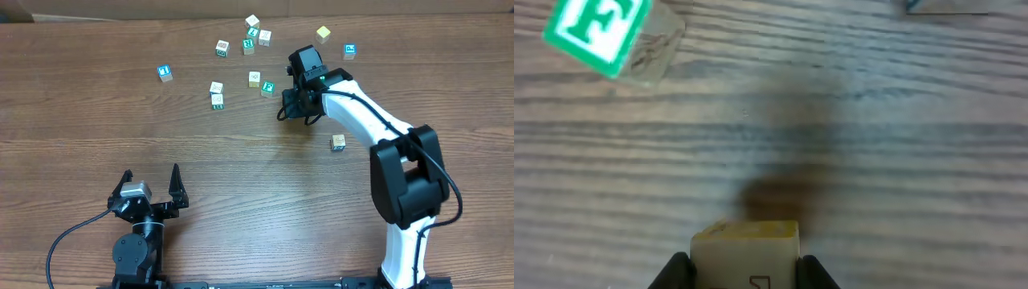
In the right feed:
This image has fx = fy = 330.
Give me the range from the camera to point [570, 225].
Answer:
Close to 144 mm.
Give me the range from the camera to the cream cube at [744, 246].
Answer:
Close to 84 mm.
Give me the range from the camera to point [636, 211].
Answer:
Close to 141 mm.
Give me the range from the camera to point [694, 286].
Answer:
Close to 84 mm.
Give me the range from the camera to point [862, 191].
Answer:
Close to 131 mm.
